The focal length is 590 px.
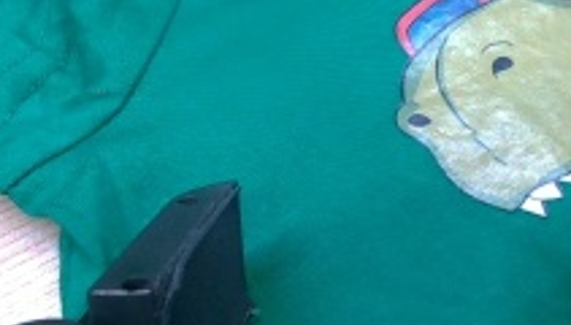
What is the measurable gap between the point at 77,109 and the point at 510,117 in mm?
88

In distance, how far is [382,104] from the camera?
0.401 ft

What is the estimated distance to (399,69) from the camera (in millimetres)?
127

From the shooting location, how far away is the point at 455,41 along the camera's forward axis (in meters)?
0.129

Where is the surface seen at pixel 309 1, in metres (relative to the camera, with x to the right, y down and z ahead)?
(0.006, -0.037, 0.139)

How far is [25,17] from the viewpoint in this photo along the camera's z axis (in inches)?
5.56

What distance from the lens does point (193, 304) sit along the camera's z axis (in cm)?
7.3

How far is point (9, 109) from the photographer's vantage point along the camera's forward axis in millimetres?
127

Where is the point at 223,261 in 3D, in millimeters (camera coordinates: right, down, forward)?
(-8, 14, 83)

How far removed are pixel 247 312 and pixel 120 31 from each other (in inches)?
2.82

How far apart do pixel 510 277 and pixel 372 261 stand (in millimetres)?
25

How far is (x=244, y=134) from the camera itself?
0.396ft

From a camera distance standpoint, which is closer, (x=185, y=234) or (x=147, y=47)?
(x=185, y=234)

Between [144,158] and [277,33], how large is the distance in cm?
4.1

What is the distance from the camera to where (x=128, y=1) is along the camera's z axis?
13.7cm

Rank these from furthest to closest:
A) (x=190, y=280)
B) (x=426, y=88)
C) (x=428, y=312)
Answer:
(x=426, y=88) > (x=428, y=312) > (x=190, y=280)

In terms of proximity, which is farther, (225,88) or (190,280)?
(225,88)

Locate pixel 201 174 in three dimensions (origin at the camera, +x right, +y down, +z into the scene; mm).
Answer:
(-16, 2, 117)

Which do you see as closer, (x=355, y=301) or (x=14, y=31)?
(x=355, y=301)

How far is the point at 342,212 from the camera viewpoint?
11.0cm

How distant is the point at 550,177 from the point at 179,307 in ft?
0.251

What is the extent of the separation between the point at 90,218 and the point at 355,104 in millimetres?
56

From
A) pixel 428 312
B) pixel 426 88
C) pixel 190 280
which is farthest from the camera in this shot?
pixel 426 88
